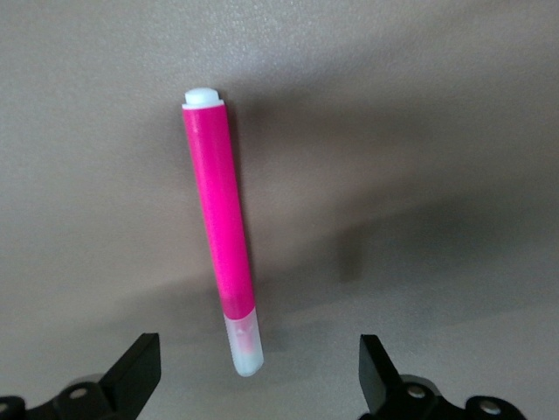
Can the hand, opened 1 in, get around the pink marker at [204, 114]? Yes.
